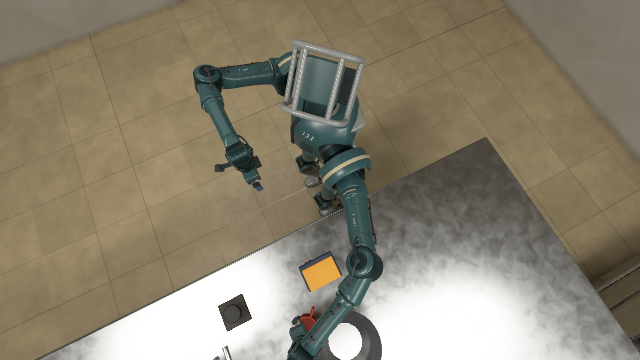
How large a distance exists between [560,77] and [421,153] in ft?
5.026

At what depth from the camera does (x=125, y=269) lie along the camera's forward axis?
206.3 cm

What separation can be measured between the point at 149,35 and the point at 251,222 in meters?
2.062

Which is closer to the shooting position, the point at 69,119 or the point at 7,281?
the point at 7,281

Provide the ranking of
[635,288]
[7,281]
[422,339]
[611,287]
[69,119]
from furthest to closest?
[69,119]
[7,281]
[611,287]
[635,288]
[422,339]

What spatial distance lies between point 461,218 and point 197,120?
2.147 m

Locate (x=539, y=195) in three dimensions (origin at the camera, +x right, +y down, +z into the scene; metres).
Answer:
(1.758, 0.124, 2.238)

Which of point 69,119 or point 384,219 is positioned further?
point 69,119

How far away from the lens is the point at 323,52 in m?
0.656

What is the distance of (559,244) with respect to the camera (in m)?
1.251

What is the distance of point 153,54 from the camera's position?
2.579m

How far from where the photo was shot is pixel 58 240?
6.945 ft

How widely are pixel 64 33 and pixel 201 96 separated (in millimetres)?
2765

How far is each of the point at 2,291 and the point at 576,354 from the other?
11.305 feet

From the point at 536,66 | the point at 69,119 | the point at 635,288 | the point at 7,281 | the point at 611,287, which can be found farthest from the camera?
the point at 536,66

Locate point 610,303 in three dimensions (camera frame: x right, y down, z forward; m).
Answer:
(1.757, 0.747, 1.691)

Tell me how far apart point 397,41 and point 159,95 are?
222.5 cm

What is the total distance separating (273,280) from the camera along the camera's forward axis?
120.1cm

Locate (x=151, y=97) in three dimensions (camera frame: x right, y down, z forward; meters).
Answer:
(-1.481, -0.725, 2.457)

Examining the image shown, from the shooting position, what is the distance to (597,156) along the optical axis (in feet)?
7.655

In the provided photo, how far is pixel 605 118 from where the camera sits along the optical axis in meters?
2.410

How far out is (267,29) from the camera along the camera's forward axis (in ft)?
8.745

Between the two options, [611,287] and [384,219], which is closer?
[384,219]
